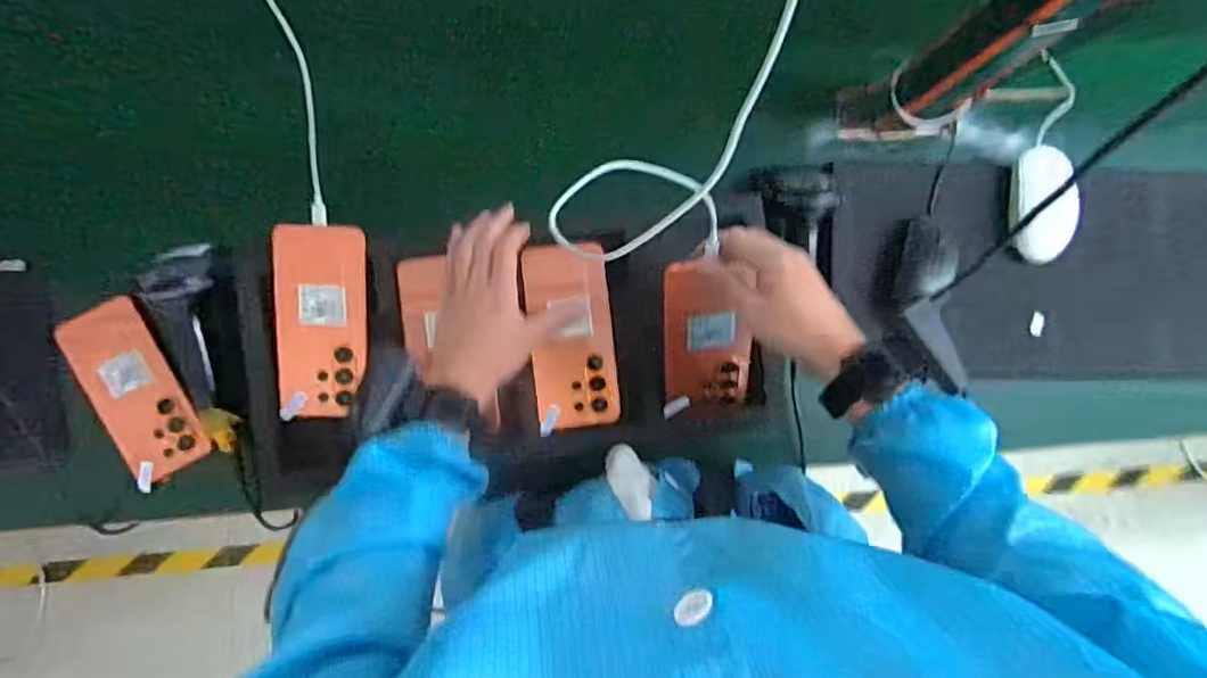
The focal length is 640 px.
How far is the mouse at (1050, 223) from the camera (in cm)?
65.3
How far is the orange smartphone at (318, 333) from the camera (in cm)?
57.4
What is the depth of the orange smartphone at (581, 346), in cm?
60.5
